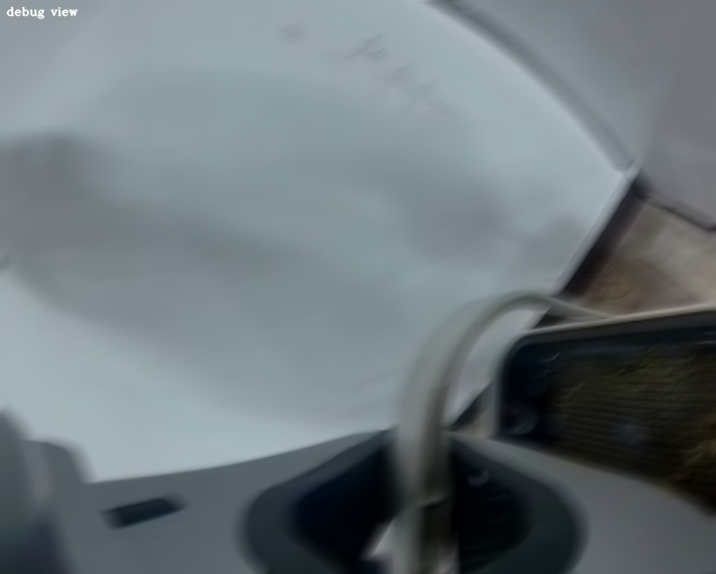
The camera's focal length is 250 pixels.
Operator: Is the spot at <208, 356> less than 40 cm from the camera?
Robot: yes
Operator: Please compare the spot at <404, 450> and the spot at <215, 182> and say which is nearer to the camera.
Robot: spot at <404, 450>
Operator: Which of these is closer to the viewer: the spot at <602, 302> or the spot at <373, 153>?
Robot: spot at <373, 153>
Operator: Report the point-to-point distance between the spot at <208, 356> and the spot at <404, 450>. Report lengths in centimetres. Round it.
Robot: 32
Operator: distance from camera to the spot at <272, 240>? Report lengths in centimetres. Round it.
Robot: 25
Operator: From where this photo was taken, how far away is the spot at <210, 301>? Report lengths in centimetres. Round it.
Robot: 27
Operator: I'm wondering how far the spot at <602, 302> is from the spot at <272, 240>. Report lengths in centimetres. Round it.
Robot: 50
